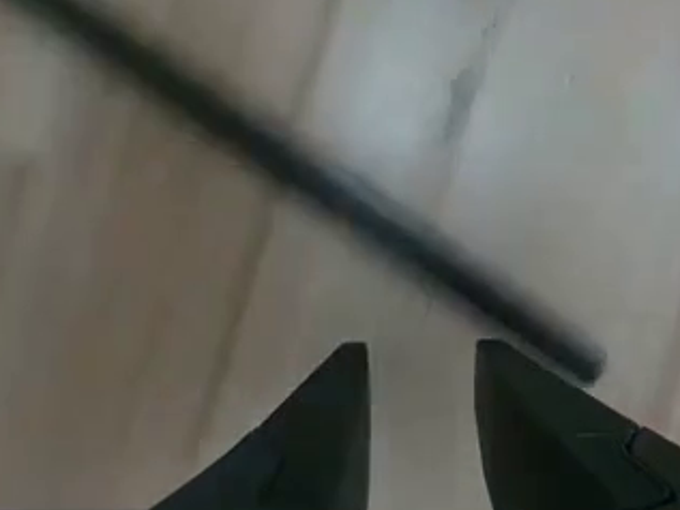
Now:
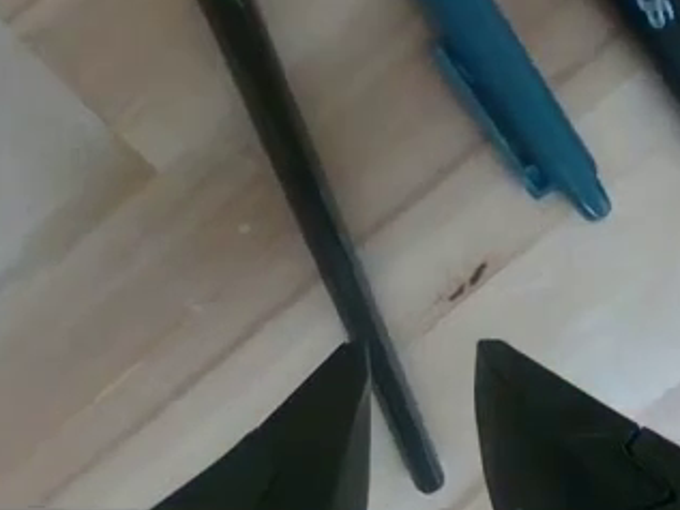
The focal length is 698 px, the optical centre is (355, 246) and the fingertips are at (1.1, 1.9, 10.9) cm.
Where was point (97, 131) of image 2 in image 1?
out of view
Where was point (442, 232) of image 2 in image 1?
[381, 66]
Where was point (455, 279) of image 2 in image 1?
[438, 111]
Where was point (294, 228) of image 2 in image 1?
[214, 143]
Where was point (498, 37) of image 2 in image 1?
out of view
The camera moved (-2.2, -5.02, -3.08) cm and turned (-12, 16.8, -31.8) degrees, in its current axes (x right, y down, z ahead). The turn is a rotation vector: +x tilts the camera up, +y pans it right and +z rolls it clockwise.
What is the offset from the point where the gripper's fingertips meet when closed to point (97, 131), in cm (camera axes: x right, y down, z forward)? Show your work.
In image 1: out of view, so can't triangulate
Depth ~ 10.4 cm
Right of the camera = (x - centre x) * depth / focal length = (97 - 355) * 10.4 / 698 = -3.8 cm
Down from the camera = (y - centre y) * depth / focal length = (131 - 246) * 10.4 / 698 = -1.7 cm
From the fingertips = (right, down, depth) - fingertips = (-3.8, -1.7, 10.4) - (1.1, 1.9, 10.9) = (-4.9, -3.6, -0.5) cm
If I closed now, would that point be between the fingertips? no
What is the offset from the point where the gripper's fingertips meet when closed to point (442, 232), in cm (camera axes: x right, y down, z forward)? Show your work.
In image 1: (381, 66)
Lens distortion: small
Without the rotation = (381, 66) rotated by (12, -16.8, 31.8) degrees = (320, -110)
Parallax in y = -110 - 232 = -342 px
Pixels from centre = -110 - 246 = -356 px
Depth = (focal length * move down - pixels from centre * move ahead) / parallax = (698 * (-5.02) - (-356) * (-3.08)) / (-342) = (-3503.96 - 1096.48) / (-342) = -4600.44 / (-342) = 13.5 cm
Right of the camera = (x - centre x) * depth / focal length = (442 - 355) * 13.5 / 698 = 1.7 cm
Down from the camera = (y - centre y) * depth / focal length = (232 - 246) * 13.5 / 698 = -0.3 cm
From the fingertips = (right, down, depth) - fingertips = (1.7, -0.3, 13.5) - (1.1, 1.9, 10.9) = (0.6, -2.2, 2.6) cm
If I closed now, would that point be between the fingertips? no
